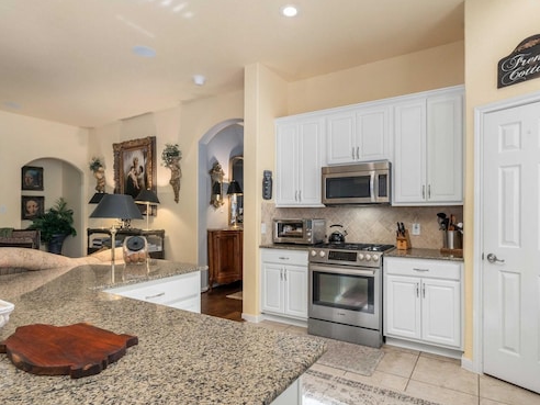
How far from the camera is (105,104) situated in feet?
18.4

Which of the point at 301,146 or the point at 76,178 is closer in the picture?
the point at 301,146

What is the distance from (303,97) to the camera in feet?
14.6

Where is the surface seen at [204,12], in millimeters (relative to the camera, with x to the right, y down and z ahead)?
(-552, -1640, 3021)

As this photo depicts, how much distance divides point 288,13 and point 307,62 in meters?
0.98

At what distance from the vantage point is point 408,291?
2.96 meters

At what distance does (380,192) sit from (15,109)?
240 inches

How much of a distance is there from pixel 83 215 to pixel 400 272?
6420 millimetres

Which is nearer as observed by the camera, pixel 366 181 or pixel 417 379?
pixel 417 379

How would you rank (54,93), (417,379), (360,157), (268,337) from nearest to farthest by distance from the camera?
(268,337), (417,379), (360,157), (54,93)

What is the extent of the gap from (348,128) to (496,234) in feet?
5.92

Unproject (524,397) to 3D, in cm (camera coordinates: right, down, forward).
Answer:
(174, 134, 215)

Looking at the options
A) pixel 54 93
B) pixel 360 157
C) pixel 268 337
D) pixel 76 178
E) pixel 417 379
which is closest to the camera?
pixel 268 337

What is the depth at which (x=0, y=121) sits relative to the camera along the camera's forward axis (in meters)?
6.12

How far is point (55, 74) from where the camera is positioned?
14.6 ft

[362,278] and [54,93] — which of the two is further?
[54,93]

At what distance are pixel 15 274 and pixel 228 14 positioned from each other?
2.54m

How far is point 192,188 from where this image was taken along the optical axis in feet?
17.9

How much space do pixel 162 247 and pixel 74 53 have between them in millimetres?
2988

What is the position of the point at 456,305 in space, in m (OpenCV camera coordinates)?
(1.57, 0.87, 2.72)

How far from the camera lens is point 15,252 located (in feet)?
7.21

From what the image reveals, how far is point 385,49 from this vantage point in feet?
11.8

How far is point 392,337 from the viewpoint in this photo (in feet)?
10.2
